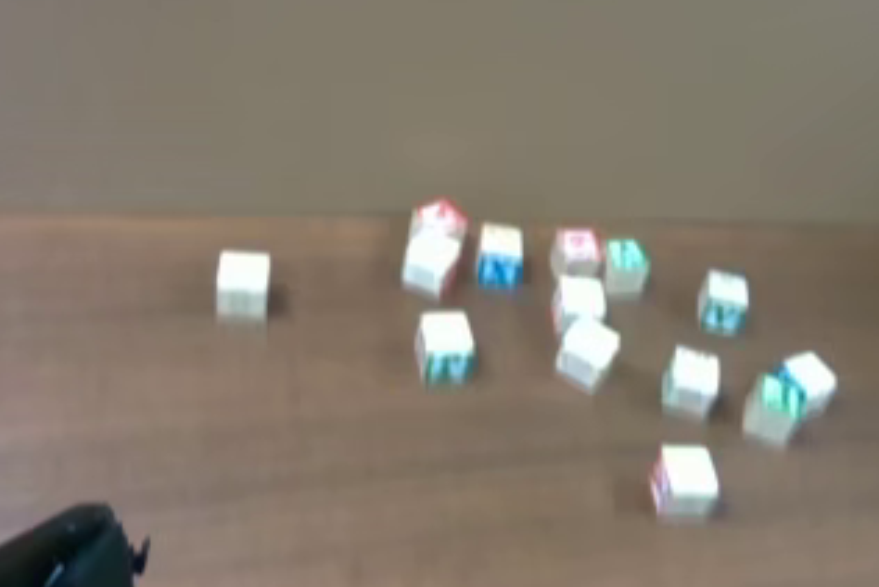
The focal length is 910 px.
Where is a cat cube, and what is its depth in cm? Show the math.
Location: (682, 479)
Endpoints: (685, 446), (685, 518)
Span in pixels = 518 - 446 = 72 px
True span ~ 4.3 cm
Distance from the camera = focal length * true span / span in pixels = 910 * 4.3 / 72 = 54.3 cm
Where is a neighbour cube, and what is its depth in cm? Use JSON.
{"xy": [694, 371], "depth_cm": 59.8}
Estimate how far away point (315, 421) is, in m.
0.534
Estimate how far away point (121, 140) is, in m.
0.597
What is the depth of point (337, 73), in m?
0.607
